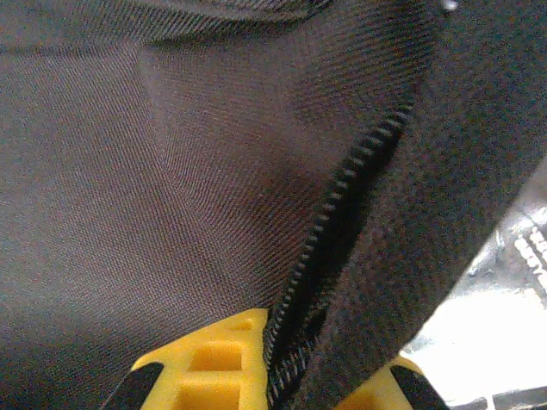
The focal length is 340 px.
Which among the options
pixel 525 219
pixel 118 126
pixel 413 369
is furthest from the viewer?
pixel 118 126

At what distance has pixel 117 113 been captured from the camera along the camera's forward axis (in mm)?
179

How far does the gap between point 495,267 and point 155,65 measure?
190 mm

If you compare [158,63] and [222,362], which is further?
[158,63]

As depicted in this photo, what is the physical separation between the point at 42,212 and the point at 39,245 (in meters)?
0.019

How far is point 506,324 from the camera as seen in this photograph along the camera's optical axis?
0.506ft

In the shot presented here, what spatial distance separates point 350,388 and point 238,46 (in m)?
0.148

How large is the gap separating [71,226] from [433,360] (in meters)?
0.205

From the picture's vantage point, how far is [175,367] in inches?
2.46

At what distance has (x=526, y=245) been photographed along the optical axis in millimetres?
148

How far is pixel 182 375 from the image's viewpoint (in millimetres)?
60

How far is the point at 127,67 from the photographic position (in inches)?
6.82

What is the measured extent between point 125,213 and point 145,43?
0.088 meters

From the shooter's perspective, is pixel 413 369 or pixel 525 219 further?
pixel 525 219

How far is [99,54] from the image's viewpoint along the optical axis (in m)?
0.176

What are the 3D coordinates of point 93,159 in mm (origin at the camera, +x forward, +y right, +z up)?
(187, -101, 25)

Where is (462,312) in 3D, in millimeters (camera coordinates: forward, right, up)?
(159, 89, -51)

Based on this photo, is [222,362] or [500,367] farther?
[500,367]

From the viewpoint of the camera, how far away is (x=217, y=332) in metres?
0.077

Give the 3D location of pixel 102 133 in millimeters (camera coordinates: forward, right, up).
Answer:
(183, -94, 39)

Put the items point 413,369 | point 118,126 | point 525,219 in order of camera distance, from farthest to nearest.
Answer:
point 118,126, point 525,219, point 413,369

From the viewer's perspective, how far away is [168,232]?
6.78 inches
